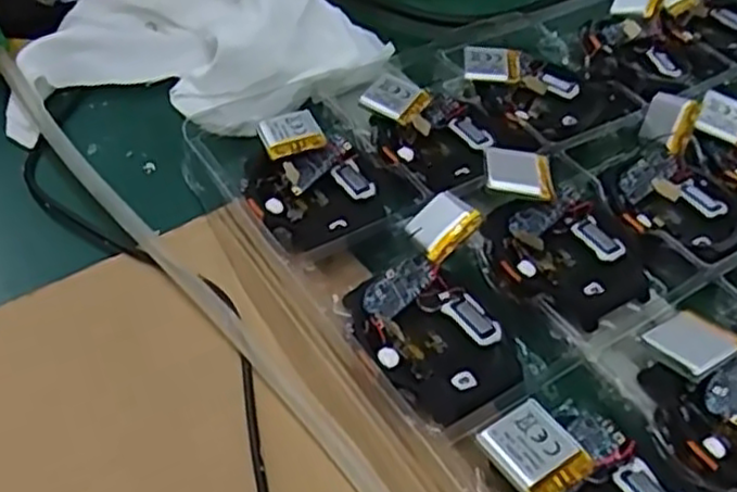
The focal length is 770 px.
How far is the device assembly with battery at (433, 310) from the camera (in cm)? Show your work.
Endpoints: (404, 229), (523, 375)
Actual span ≈ 5.7 cm
Span in the image = sqrt((523 - 404)^2 + (375 - 229)^2) = 188 px
Depth = focal length * actual span / span in the image = 770 * 5.7 / 188 = 23.3 cm
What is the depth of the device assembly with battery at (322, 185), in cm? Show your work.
Endpoints: (254, 213), (372, 165)
Actual span ≈ 4.6 cm
Span in the image = sqrt((372 - 254)^2 + (213 - 165)^2) = 127 px
Depth = focal length * actual span / span in the image = 770 * 4.6 / 127 = 27.9 cm
